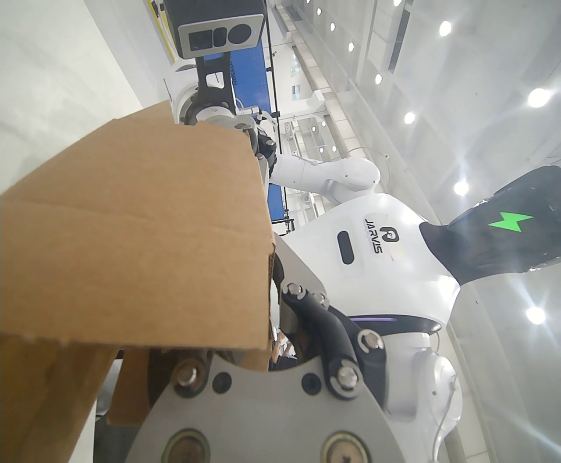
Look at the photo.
Along the viewing direction, how far away is pixel (351,279)? Reply in plain English.

The camera sees pixel (351,279) at a depth of 1.2 feet.

How far are pixel (346,62) and pixel (351,279) from each other? Reply in plain English.

Measured point to point, pixel (346,62) and pixel (351,279) are 24.5 feet apart.

Length of the straight line joining pixel (429,56) and pixel (474,355)? Reply in plain English.

Going straight from pixel (429,56) to pixel (474,355) covers 18.9 feet.

In this image, is pixel (346,62) over 36 feet away from the camera? Write 1 for yes and 0 for no.

0

